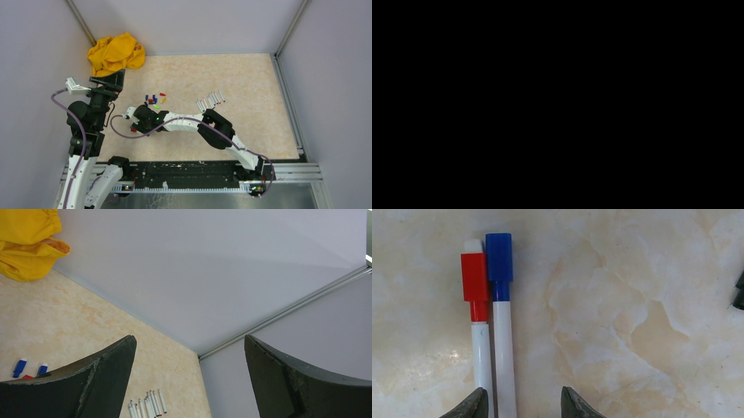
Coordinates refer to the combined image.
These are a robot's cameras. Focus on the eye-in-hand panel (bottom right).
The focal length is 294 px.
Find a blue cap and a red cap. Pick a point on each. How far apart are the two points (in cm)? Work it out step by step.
Blue cap: at (499, 257), depth ≈ 14.1 cm
Red cap: at (474, 277), depth ≈ 14.3 cm
Gap across the image ≈ 1.6 cm
Depth gap = 14.3 - 14.1 = 0.2 cm
Distance = sqrt(gap across the image^2 + depth gap^2) = sqrt(1.6^2 + 0.2^2) = 1.6 cm
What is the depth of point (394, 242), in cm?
15.2
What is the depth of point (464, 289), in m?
0.144
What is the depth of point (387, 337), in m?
0.158
